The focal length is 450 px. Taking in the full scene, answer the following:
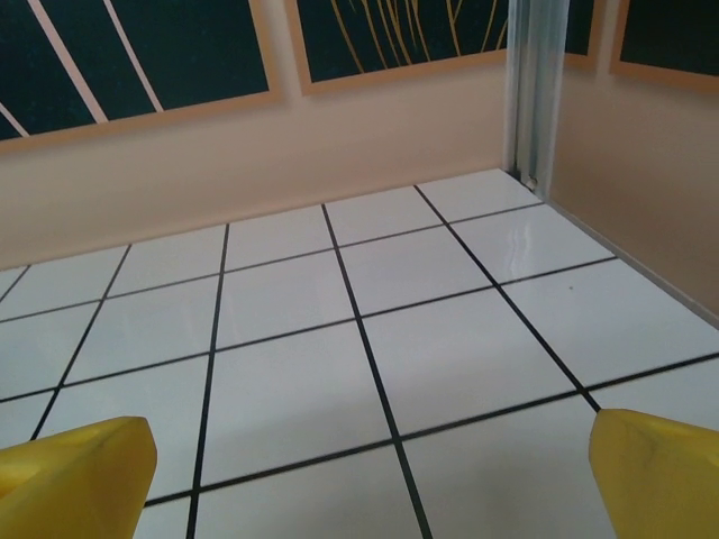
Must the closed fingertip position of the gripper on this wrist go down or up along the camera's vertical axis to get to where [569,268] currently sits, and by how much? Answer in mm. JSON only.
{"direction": "up", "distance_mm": 38}

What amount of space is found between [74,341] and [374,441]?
24.4cm

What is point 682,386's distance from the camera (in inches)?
8.84

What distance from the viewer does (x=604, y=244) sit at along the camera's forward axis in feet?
1.375

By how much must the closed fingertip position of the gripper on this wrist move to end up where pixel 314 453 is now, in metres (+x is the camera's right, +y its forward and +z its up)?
(-0.025, 0.128, -0.055)

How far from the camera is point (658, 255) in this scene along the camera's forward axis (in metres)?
0.359

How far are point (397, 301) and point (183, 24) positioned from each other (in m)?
0.324

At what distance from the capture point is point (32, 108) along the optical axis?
0.412m

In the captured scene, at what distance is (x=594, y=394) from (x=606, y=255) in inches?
5.52

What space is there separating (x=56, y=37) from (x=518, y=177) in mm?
485

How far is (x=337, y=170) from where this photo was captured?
49.2cm

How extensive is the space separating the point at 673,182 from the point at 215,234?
1.310ft

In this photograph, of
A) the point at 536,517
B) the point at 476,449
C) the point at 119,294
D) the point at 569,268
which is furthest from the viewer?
the point at 119,294

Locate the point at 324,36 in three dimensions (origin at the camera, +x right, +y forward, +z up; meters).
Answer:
(-0.034, 0.429, 0.232)

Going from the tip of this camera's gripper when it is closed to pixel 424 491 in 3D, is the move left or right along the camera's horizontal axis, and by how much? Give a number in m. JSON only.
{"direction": "right", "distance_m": 0.027}

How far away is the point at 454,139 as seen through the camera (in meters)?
0.501

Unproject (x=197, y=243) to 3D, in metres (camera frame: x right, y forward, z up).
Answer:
(-0.159, 0.436, 0.031)

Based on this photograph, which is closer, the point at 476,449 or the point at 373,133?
the point at 476,449

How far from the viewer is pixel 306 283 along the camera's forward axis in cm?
34.9

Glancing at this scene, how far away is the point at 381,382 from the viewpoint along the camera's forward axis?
0.254m

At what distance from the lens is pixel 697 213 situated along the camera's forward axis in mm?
316

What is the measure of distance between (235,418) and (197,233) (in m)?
0.259

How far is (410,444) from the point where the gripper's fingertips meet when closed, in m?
0.136

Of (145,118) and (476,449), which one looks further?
(145,118)

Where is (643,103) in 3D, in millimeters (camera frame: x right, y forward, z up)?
(228, 352, 137)

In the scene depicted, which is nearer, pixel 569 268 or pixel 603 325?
pixel 603 325

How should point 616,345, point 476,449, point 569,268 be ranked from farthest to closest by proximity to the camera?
point 569,268
point 616,345
point 476,449
